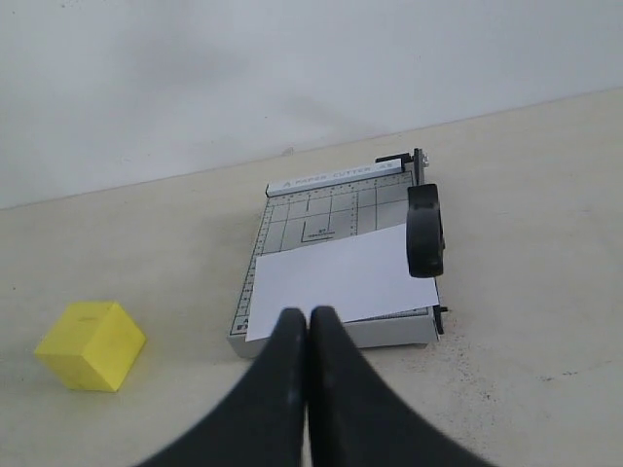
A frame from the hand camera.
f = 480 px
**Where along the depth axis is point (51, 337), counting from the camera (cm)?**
I'd say 45.2 cm.

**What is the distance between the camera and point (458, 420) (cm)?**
The camera is 34.2 cm from point (458, 420).

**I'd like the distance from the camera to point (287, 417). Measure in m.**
Estimated at 0.071 m.

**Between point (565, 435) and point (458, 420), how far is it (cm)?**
Somewhere around 6.7 cm.

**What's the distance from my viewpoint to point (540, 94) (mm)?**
615 mm.

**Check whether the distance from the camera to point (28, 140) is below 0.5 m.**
No

